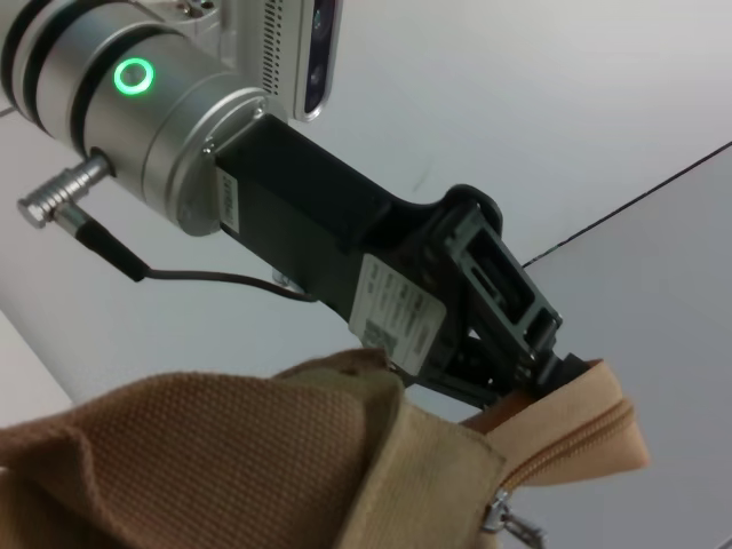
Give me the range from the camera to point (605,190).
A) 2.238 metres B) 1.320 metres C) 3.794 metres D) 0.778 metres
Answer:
D
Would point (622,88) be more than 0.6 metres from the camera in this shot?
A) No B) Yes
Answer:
B
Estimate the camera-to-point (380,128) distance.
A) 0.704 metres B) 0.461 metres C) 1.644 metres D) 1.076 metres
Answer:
A
